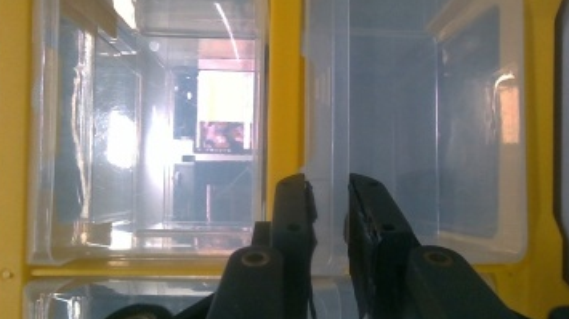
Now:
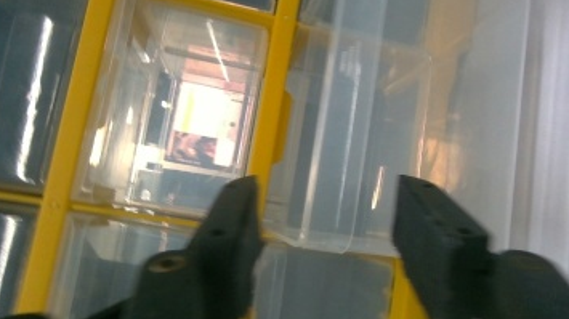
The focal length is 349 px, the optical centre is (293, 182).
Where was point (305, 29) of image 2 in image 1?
out of view
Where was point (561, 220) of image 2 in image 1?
out of view
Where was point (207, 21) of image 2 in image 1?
out of view
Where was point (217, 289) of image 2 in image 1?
on the gripper
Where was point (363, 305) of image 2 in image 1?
out of view
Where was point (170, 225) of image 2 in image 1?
[172, 273]
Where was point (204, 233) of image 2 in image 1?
on the gripper
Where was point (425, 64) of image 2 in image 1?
out of view
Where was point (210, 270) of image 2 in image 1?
on the gripper
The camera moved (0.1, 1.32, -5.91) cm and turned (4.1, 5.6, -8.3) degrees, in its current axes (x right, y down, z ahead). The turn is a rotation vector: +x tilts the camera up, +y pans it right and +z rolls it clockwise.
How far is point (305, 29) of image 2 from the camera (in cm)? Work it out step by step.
In image 1: out of view, so can't triangulate
Estimated depth ≈ 19.8 cm
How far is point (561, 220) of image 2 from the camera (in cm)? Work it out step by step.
In image 1: out of view, so can't triangulate
Estimated depth ≈ 13.7 cm
